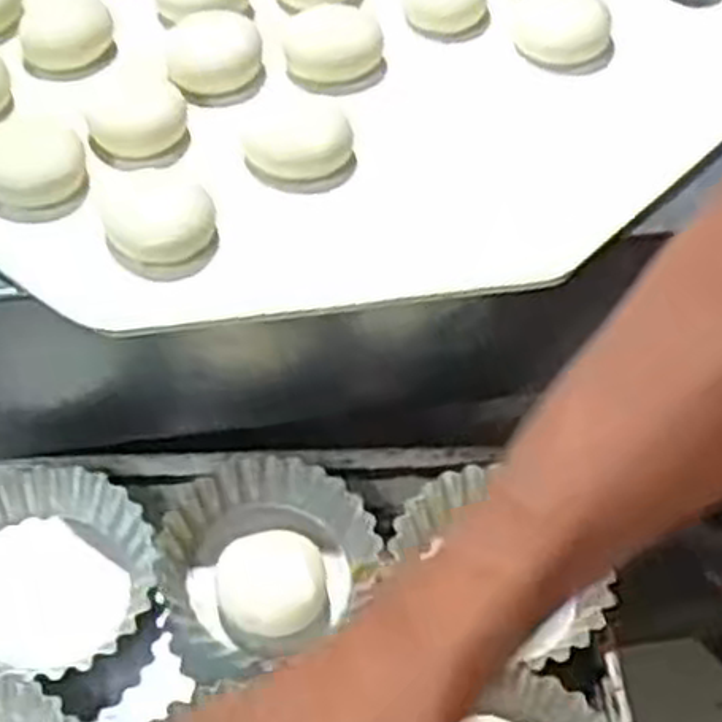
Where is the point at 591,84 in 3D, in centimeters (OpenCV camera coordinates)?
(11.8, -14.2, 58.8)

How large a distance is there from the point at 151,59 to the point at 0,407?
7.57 inches

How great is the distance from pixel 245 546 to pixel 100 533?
0.237ft

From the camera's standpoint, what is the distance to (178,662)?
0.485 m

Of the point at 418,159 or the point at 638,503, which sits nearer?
the point at 638,503

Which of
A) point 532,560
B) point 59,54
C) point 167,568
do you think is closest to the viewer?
point 532,560

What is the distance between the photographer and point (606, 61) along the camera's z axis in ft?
1.933

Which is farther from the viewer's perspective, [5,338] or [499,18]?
[499,18]

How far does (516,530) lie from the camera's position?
0.323m

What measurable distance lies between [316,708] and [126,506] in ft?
0.687

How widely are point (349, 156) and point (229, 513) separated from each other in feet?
0.583

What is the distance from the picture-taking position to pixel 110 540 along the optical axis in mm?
515

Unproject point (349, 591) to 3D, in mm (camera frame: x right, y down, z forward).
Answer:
(-5, 107, 510)

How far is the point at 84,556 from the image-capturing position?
0.516 meters

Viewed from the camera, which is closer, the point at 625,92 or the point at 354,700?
the point at 354,700

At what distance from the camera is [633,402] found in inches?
12.73

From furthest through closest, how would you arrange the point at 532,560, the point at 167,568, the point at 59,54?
the point at 59,54, the point at 167,568, the point at 532,560

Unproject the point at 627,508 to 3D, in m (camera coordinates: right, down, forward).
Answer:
(0.077, 0.043, 0.325)

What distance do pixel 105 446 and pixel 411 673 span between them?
0.883ft

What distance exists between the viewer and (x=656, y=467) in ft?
1.060

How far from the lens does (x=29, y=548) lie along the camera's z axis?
1.682 ft

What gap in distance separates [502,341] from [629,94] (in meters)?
0.156

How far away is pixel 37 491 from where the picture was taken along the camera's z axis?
1.696ft
